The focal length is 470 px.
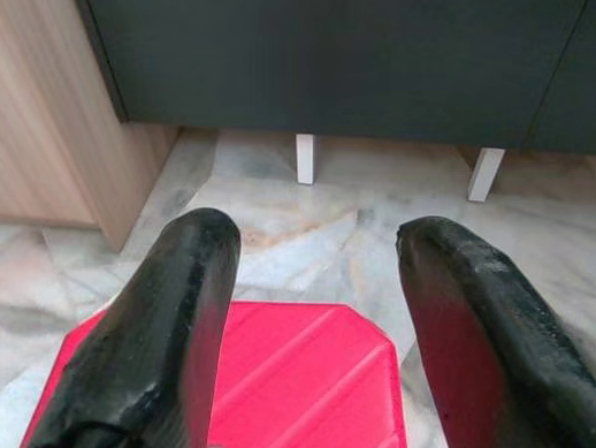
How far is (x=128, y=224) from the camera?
101.0 cm

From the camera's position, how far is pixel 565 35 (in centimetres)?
70.9

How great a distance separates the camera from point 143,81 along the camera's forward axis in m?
0.87

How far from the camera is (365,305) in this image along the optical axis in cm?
90.6

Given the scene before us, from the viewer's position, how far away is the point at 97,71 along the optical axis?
33.42 inches

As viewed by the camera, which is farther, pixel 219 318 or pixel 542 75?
pixel 542 75

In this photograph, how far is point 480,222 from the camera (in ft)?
3.40

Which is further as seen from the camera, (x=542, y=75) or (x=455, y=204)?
(x=455, y=204)

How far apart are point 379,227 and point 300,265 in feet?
0.67

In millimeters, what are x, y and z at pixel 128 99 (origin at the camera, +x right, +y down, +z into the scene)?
(-335, -243, 899)

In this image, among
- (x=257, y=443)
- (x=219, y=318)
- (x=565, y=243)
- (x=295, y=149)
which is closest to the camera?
(x=219, y=318)

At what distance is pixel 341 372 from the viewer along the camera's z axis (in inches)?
13.69

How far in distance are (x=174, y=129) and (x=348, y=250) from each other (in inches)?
22.37

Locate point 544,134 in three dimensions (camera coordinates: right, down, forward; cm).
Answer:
(44.7, -16.3, 83.8)

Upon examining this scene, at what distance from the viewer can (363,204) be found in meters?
1.09

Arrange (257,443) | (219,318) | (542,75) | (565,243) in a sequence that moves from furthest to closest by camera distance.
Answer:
(565,243)
(542,75)
(257,443)
(219,318)

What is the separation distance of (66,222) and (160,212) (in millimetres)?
205

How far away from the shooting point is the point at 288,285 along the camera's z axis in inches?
37.19

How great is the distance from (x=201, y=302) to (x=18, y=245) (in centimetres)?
111.5

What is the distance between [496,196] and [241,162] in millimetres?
637

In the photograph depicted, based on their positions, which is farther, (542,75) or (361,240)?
(361,240)

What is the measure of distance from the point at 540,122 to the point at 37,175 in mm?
918

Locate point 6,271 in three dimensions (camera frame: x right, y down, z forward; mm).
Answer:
(-616, 99, 960)
